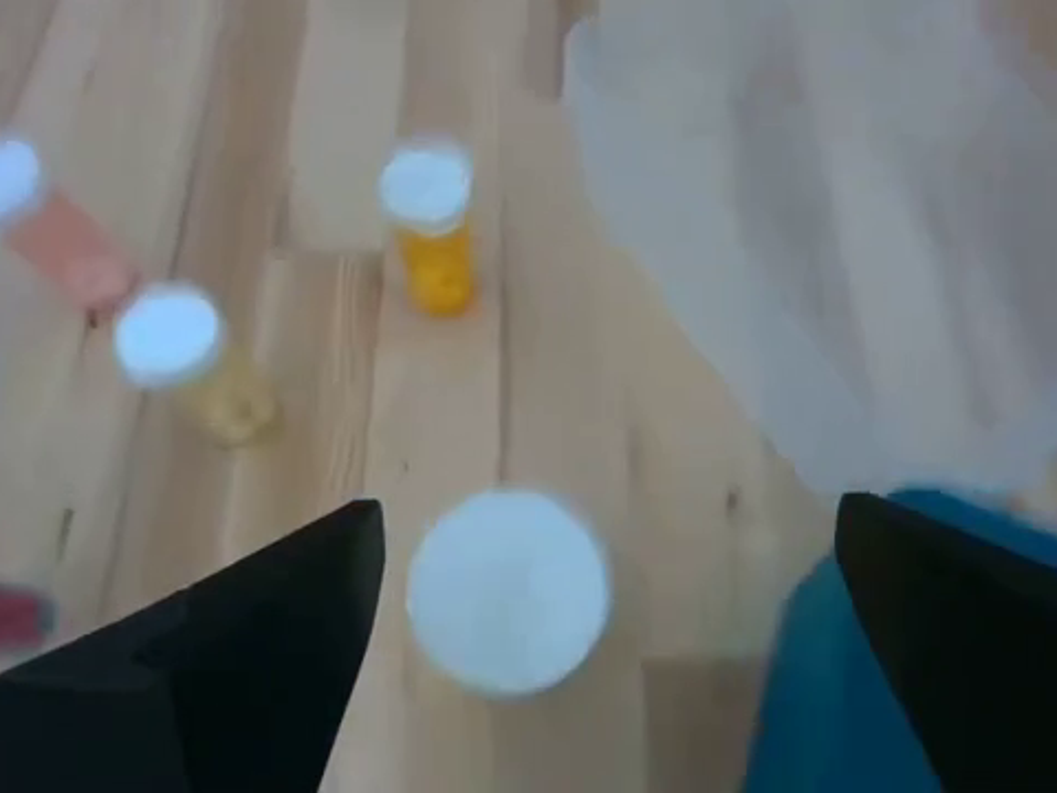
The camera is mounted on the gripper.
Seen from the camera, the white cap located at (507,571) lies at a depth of 15.9 cm.
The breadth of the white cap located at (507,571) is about 4.4 cm.
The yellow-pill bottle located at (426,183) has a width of 2.2 cm.
